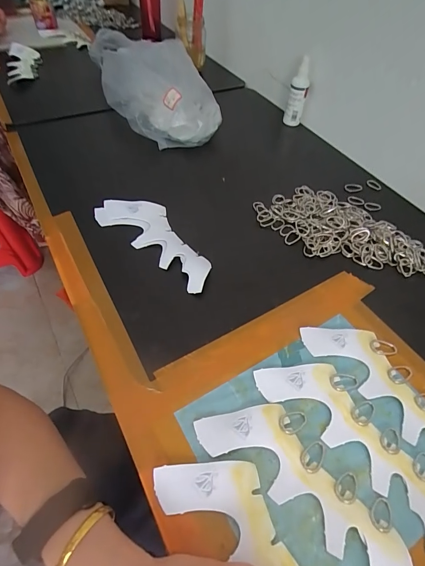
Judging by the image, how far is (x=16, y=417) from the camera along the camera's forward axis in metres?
0.328

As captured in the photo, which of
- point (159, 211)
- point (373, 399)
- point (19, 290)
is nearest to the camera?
point (373, 399)

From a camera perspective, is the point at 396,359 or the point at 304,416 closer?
the point at 304,416

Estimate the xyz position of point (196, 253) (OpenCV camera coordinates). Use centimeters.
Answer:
(-2.3, -4.3, 47.0)

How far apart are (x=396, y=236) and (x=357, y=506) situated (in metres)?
0.382

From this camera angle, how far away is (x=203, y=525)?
28.3cm

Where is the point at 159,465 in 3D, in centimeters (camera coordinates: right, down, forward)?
(-5.0, 17.2, 30.8)

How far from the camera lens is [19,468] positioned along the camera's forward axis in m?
0.298

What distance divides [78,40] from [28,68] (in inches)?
8.46

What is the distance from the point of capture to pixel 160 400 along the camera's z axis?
349 mm

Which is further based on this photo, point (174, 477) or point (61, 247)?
point (61, 247)

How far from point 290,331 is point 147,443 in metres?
0.210

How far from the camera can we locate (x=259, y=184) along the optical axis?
2.321 ft

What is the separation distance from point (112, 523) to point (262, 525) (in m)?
0.129

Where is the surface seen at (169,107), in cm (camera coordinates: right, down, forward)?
(-7.9, -32.2, 60.0)

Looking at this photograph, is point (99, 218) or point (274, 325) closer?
point (274, 325)

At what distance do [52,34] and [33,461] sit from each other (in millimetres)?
1076

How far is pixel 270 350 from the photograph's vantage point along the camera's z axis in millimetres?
395

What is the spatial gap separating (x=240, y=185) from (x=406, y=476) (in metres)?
0.568

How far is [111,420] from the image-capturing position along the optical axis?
518 millimetres

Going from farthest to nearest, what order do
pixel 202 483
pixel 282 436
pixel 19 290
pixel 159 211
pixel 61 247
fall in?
pixel 19 290, pixel 159 211, pixel 61 247, pixel 282 436, pixel 202 483

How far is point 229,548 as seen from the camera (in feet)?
0.899

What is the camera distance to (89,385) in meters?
1.062
